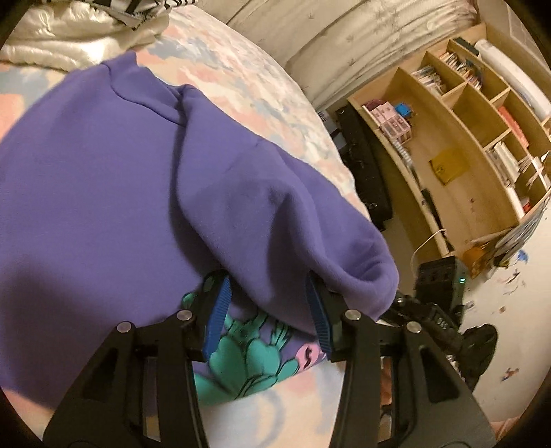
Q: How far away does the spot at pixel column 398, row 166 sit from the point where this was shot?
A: 111.3 cm
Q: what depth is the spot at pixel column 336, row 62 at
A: 117.4 cm
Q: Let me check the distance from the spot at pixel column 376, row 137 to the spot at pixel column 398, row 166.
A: 29.9 cm
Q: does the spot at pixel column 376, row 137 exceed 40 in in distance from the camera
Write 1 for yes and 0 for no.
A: 1
